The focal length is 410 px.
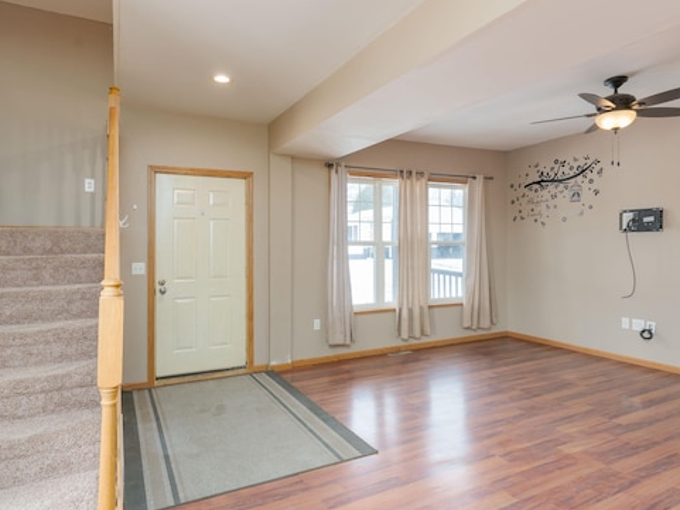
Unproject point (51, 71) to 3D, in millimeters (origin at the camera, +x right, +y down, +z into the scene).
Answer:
(-2660, -1694, 3696)

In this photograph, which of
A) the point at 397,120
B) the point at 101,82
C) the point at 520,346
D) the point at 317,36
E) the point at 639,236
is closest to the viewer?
the point at 317,36

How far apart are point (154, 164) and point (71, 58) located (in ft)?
4.02

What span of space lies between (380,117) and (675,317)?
3.72 m

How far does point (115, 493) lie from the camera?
1543 mm

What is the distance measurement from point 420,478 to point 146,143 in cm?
361

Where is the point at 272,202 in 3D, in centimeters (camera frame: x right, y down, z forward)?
(-74, -57, 443)

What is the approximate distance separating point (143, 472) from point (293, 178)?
10.0ft

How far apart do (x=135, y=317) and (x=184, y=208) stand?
1.14 metres

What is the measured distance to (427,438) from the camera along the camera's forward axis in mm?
2941

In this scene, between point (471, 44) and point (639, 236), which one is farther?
point (639, 236)

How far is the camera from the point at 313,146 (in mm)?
4052

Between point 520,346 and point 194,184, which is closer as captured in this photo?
point 194,184

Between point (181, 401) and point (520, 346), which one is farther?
point (520, 346)

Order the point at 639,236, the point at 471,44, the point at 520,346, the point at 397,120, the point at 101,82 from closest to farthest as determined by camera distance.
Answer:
1. the point at 471,44
2. the point at 397,120
3. the point at 101,82
4. the point at 639,236
5. the point at 520,346

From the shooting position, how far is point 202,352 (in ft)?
13.8

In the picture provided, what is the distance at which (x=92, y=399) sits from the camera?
214 cm

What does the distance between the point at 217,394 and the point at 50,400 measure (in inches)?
71.5

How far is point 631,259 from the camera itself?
184 inches

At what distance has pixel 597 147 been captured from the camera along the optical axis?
491cm

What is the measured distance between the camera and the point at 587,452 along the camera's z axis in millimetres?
2732

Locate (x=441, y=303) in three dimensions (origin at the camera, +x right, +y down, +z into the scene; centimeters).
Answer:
(136, 64, 560)

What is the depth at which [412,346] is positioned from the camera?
17.5 feet
